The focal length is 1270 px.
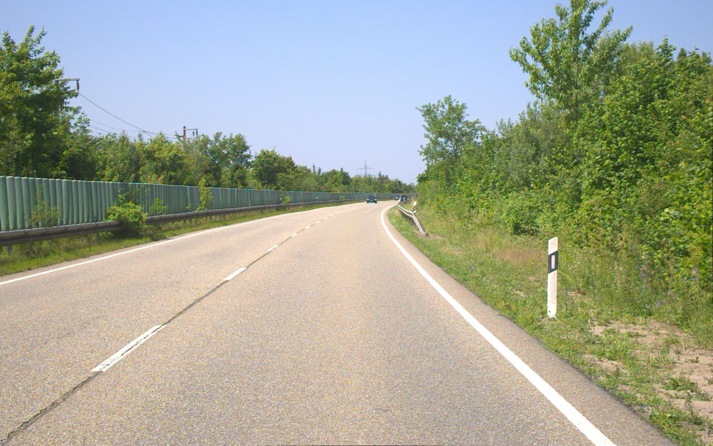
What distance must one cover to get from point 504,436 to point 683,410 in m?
1.93

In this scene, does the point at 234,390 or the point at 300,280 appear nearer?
the point at 234,390

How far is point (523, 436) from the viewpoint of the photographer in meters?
8.27

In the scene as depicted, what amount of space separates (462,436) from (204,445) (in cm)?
174

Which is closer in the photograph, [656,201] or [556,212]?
[656,201]

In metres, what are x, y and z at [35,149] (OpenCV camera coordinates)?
(-10.56, -2.27, 42.21)

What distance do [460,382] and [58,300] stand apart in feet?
28.8

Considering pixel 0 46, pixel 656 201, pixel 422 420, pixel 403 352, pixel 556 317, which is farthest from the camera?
pixel 0 46

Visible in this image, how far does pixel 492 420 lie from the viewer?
350 inches

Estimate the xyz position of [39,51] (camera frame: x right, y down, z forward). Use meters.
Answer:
(-10.26, -5.41, 41.49)

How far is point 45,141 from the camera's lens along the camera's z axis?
1645 inches

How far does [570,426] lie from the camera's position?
8.63 m

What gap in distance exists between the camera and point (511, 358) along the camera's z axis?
12.3 m

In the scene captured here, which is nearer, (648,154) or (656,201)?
(656,201)

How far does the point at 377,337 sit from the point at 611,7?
19827 millimetres

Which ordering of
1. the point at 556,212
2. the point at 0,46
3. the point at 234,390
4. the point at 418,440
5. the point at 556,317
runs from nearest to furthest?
the point at 418,440, the point at 234,390, the point at 556,317, the point at 556,212, the point at 0,46

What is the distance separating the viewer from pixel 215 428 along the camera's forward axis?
8317 millimetres

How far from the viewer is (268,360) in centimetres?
1174

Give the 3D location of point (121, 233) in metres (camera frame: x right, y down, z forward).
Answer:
(-7.25, 0.48, 39.67)

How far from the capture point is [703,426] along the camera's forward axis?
915 centimetres

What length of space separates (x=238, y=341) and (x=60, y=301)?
5.27 metres

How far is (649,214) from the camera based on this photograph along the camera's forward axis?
2296 centimetres

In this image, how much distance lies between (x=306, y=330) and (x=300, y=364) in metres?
2.85
